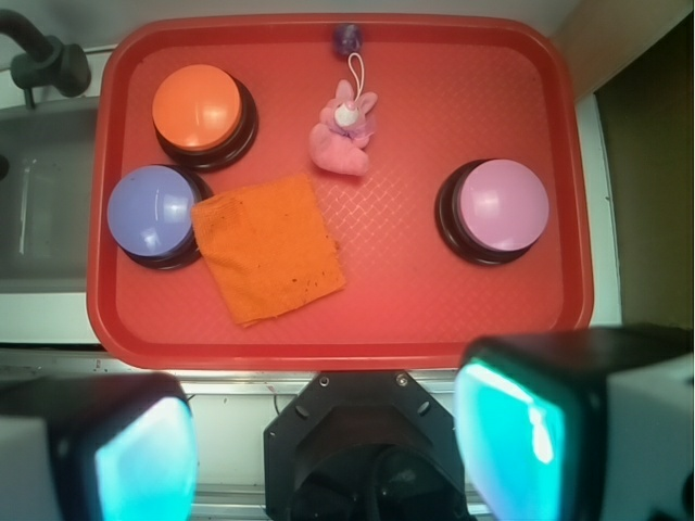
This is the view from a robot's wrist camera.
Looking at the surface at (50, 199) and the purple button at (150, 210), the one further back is the surface at (50, 199).
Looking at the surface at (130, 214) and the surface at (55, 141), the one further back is the surface at (55, 141).
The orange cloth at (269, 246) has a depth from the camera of 27 cm.
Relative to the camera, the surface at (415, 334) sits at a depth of 29 cm.
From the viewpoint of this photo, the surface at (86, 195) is 30 cm away.
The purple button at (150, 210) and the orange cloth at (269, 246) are 9 cm apart.
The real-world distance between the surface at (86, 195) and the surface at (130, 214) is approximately 8 cm.
